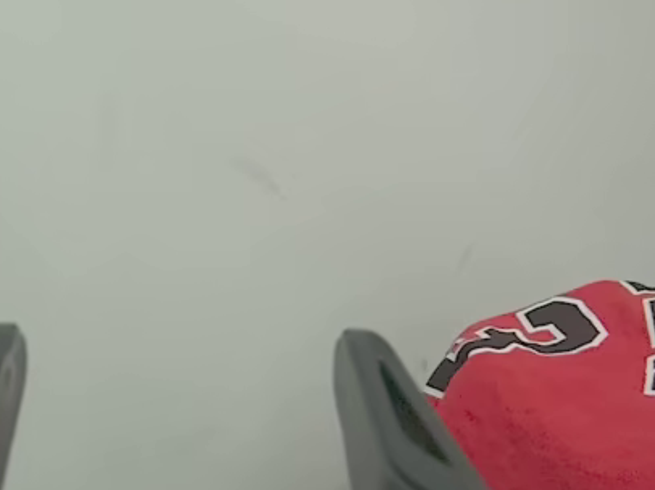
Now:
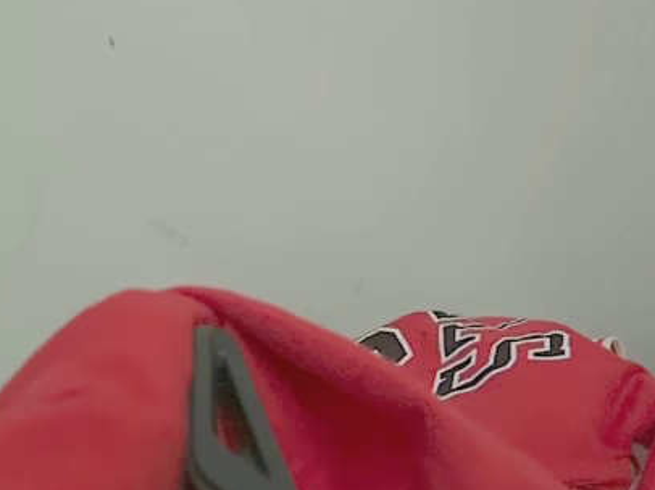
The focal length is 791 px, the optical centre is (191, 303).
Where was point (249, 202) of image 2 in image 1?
[351, 143]
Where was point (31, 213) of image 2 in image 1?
[100, 137]
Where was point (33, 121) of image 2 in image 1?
[111, 28]
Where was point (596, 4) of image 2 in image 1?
out of view
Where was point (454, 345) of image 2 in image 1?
out of view
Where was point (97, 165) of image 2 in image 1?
[181, 86]
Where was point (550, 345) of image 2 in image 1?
out of view
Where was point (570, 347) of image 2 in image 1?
out of view
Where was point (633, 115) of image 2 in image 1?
out of view
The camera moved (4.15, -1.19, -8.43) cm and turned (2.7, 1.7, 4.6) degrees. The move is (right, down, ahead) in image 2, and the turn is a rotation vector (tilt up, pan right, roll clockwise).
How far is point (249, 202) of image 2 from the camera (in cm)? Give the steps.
Match in image 1: (351, 143)
Lens distortion: small
Without the rotation = (351, 143) rotated by (-2.7, -1.7, -4.6) degrees = (314, 171)
Parallax in x = 314 - 249 = 65 px
Pixels from centre = 314 - 191 = 123 px
Depth = (focal length * move right - pixels from centre * move ahead) / parallax = (791 * 4.15 - 123 * (-8.43)) / 65 = (3282.65 - (-1036.89)) / 65 = 4319.54 / 65 = 66.5 cm
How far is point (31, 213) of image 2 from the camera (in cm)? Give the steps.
Match in image 1: (100, 137)
Lens distortion: small
Without the rotation = (100, 137) rotated by (-2.7, -1.7, -4.6) degrees = (66, 184)
Parallax in x = 66 - 31 = 35 px
Pixels from centre = 66 - 191 = -125 px
Depth = (focal length * move right - pixels from centre * move ahead) / parallax = (791 * 4.15 - (-125) * (-8.43)) / 35 = (3282.65 - 1053.75) / 35 = 2228.9 / 35 = 63.7 cm
